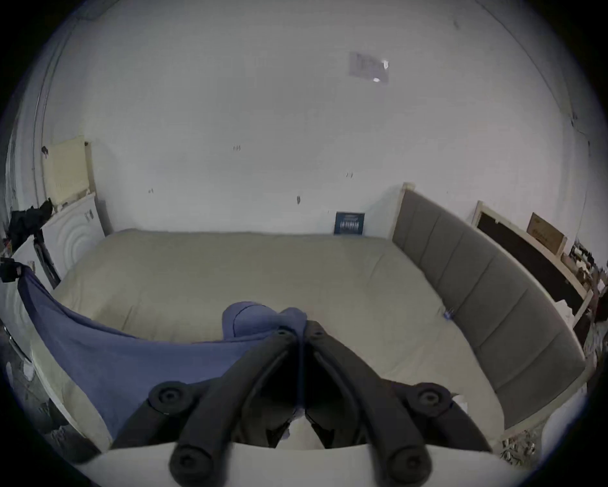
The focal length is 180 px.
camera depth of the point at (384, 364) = 402 millimetres
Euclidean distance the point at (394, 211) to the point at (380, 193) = 163 millimetres
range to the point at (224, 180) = 922 millimetres
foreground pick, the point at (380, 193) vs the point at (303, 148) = the point at (303, 148)
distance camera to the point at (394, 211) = 1064 millimetres
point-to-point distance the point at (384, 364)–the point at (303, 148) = 974 millimetres
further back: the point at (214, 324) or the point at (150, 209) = the point at (150, 209)
